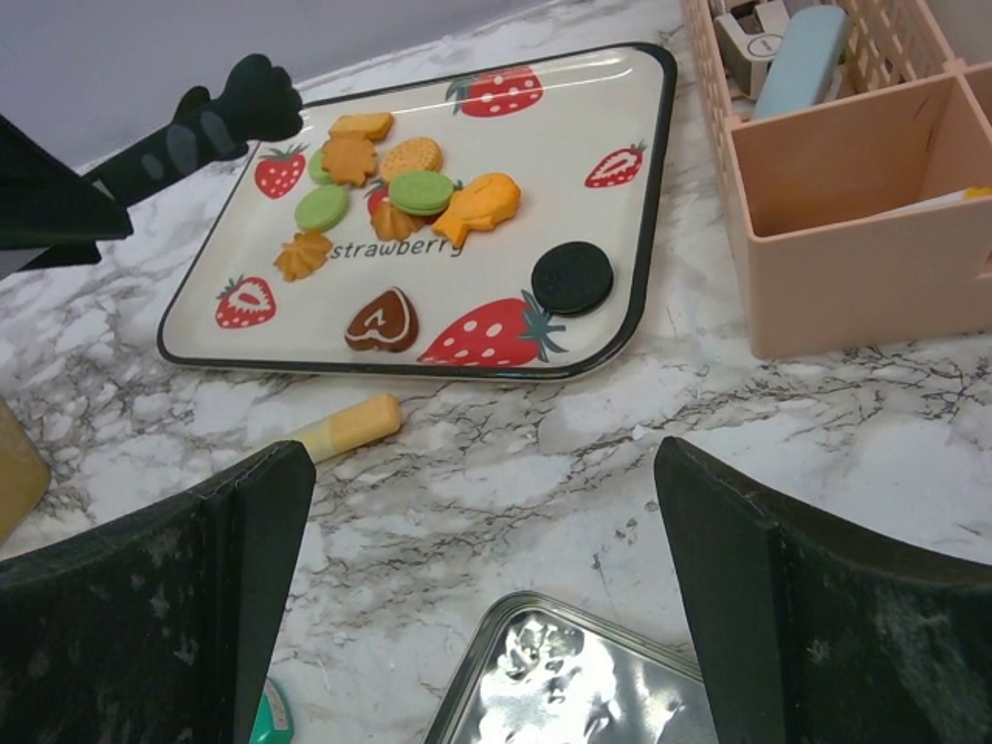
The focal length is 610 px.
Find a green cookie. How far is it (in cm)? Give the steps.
Position in the image: (321, 208)
Opposite edges: (299, 227), (344, 191)
Span in the image = √((344 − 299)² + (227 − 191)²) = 58 px
Physical span ≈ 4.3 cm
Distance = focal length × physical span / span in the image = 610 × 4.3 / 58 = 45.2 cm
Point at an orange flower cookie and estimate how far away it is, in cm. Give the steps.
Position in the image: (304, 254)
Opposite edges: (282, 273), (323, 237)
Span in the image = √((323 − 282)² + (273 − 237)²) = 55 px
Physical span ≈ 3.9 cm
Distance = focal length × physical span / span in the image = 610 × 3.9 / 55 = 43.3 cm
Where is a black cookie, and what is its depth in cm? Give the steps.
Position in the image: (574, 275)
Opposite edges: (532, 279), (613, 279)
Span in the image = 613 − 532 = 81 px
Physical span ≈ 4.6 cm
Distance = focal length × physical span / span in the image = 610 × 4.6 / 81 = 34.6 cm
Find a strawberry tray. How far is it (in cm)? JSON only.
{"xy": [574, 124], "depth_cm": 41.6}
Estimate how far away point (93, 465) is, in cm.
42.4
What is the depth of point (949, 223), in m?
0.210
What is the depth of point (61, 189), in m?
0.252
